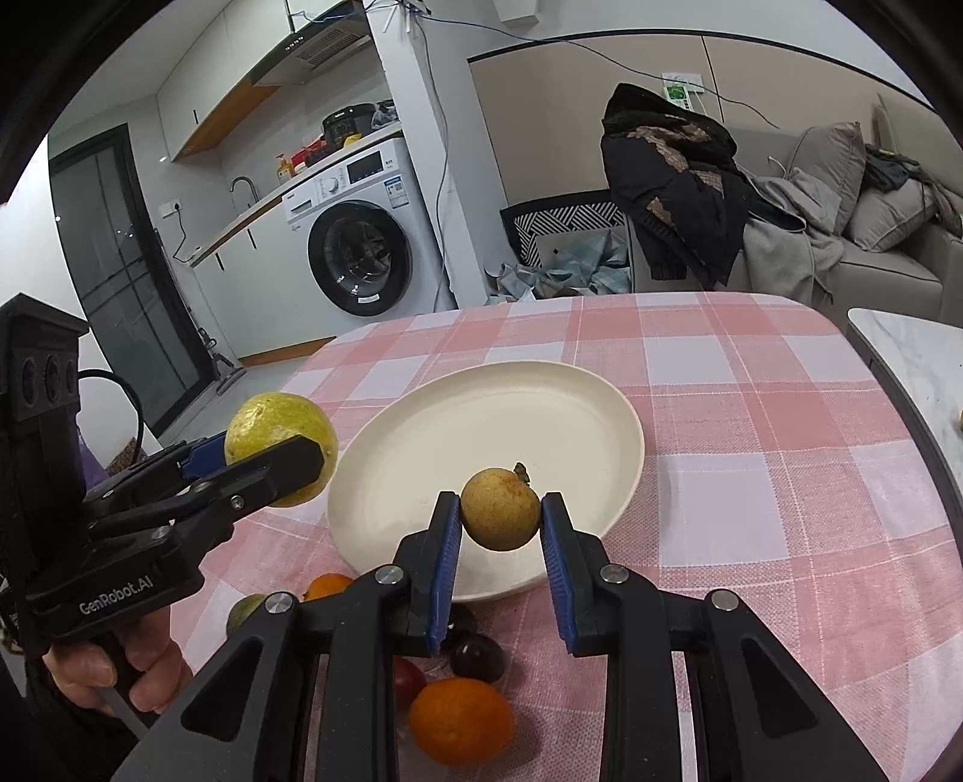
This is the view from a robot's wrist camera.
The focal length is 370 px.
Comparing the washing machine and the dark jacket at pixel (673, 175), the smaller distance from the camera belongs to the dark jacket.
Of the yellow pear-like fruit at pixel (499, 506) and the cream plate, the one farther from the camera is the cream plate.
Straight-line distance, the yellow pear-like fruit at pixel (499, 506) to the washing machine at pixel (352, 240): 1.63 m.
